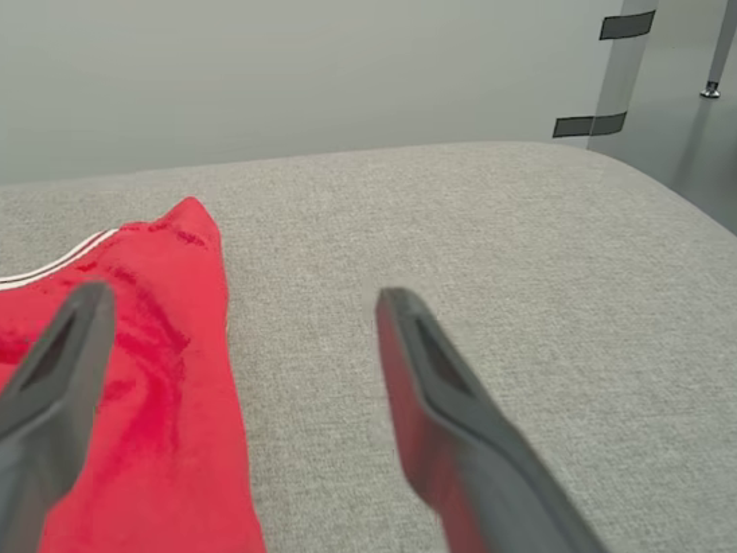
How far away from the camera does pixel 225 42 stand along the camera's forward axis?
55.7 cm

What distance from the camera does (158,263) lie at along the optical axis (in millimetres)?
265

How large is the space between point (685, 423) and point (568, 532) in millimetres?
218

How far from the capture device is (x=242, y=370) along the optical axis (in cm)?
25.8

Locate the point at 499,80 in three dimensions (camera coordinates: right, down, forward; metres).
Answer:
(0.116, -0.178, 0.629)

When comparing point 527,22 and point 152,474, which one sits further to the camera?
point 527,22

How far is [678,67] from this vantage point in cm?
175.9

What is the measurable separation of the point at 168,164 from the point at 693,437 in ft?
1.616

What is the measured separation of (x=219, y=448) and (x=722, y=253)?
300mm

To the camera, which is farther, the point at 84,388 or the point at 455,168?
the point at 455,168

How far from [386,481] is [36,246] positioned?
216 millimetres

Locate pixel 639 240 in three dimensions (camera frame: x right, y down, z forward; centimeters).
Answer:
(13.7, -1.9, 37.6)

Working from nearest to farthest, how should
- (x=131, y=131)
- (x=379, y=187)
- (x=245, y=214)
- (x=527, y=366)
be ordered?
(x=527, y=366) → (x=245, y=214) → (x=379, y=187) → (x=131, y=131)

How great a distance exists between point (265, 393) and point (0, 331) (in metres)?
0.103

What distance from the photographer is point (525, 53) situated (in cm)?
61.9

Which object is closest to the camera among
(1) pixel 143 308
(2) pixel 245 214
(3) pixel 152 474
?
(3) pixel 152 474

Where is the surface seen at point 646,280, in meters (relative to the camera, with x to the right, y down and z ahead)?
(0.128, 0.001, 0.345)

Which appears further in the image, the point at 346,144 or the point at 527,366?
the point at 346,144

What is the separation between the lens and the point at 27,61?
1.739 ft

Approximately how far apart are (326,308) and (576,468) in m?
0.113

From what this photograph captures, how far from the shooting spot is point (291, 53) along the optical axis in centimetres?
57.5

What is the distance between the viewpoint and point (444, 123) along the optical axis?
645 mm

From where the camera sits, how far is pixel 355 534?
0.209 m
